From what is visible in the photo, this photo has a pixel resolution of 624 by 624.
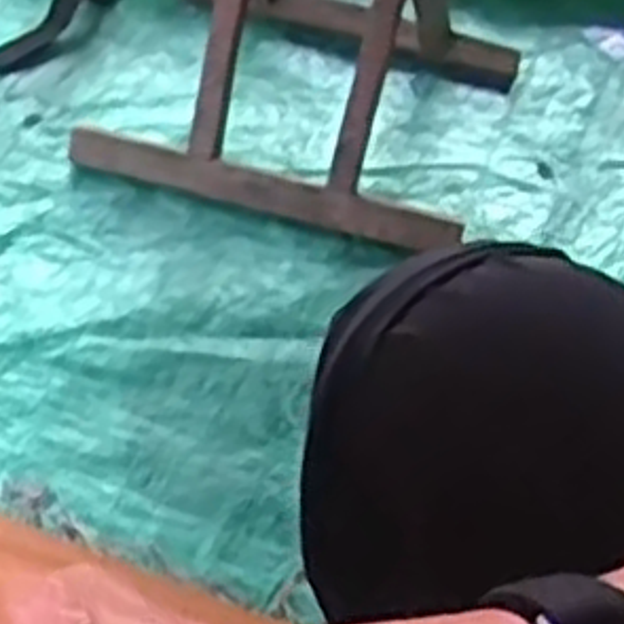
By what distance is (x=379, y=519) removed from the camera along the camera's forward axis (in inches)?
15.89

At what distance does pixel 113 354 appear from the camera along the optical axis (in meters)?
0.920

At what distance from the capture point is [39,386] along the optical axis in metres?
0.901

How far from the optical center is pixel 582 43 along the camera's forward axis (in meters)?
1.232

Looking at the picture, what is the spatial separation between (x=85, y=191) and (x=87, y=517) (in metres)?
0.300

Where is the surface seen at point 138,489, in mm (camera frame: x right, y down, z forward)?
(-110, 113, 861)

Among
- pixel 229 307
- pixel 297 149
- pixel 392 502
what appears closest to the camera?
pixel 392 502

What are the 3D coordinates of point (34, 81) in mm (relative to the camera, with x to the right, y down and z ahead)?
(-227, -189, 1113)

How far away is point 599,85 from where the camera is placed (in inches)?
45.47

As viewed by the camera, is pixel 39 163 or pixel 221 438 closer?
pixel 221 438

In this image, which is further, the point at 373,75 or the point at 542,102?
the point at 542,102

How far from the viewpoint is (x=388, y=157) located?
1.079 meters

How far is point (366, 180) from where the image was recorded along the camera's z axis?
41.83 inches

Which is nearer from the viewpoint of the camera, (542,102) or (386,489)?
(386,489)

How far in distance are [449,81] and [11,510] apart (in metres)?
0.546

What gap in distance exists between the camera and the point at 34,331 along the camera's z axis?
933 millimetres

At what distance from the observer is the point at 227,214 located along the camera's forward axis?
3.393 ft

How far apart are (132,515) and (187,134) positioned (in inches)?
12.84

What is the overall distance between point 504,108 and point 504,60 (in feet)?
0.182

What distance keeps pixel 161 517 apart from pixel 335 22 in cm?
52.6

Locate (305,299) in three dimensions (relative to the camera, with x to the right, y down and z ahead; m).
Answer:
(-0.005, -0.009, 0.978)

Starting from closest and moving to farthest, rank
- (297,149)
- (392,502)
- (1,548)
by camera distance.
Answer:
(392,502) < (1,548) < (297,149)

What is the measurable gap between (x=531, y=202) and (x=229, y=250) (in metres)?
0.244
